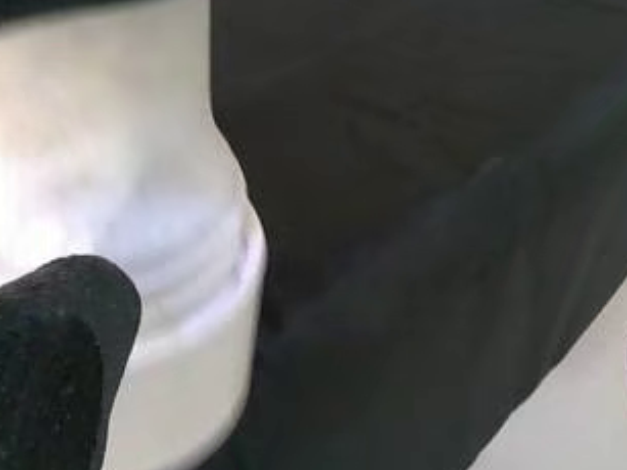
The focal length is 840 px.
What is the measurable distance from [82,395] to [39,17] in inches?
1.42

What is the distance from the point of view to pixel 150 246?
0.448 ft

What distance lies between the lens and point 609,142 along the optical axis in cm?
33.0

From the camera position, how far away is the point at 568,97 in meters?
0.321

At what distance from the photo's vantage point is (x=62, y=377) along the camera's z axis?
7.8 centimetres

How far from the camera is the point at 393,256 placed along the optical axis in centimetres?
24.3

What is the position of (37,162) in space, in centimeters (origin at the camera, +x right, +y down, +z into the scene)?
(-4.1, -1.1, 12.5)

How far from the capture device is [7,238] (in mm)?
134

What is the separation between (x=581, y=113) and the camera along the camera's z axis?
1.036ft

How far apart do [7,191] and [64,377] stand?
6.0 centimetres

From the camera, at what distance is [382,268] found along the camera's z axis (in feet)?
0.787

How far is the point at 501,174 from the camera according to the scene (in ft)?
0.923

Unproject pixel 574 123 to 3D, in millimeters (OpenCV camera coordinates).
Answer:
(99, -42, 311)

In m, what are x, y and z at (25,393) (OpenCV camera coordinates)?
(-0.024, 0.013, 0.072)
